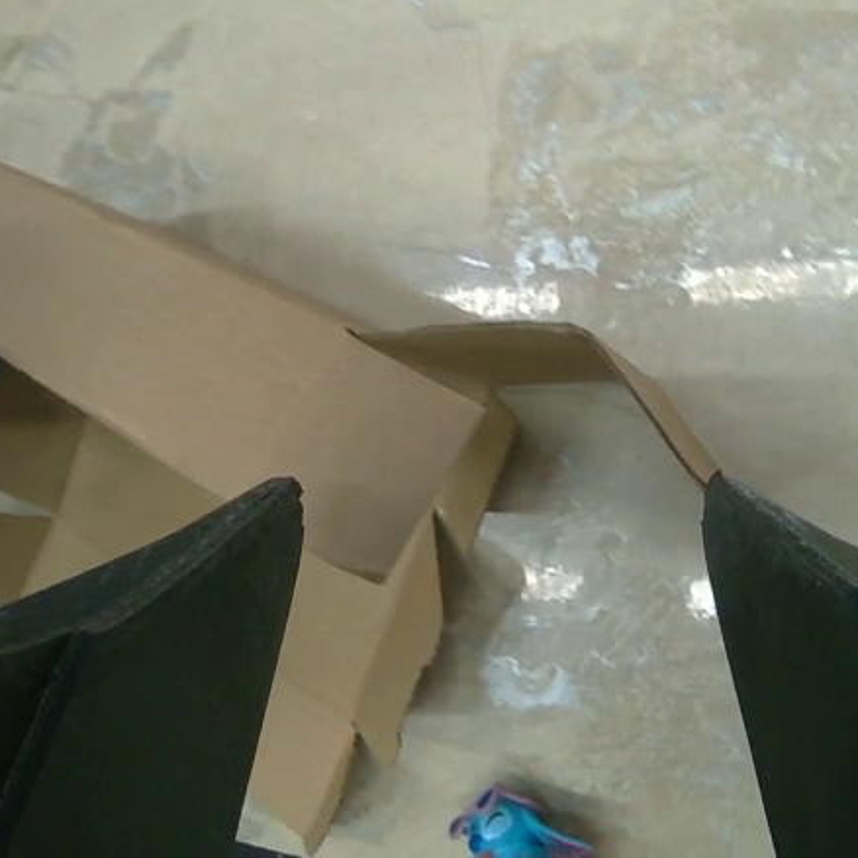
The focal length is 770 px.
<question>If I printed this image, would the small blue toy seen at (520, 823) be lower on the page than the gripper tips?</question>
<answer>yes</answer>
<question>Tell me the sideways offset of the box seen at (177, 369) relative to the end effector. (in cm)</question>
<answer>8.2 centimetres left</answer>
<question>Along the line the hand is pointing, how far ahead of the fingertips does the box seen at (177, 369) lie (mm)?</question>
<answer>49 millimetres</answer>
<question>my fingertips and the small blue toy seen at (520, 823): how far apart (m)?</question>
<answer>0.151 metres</answer>
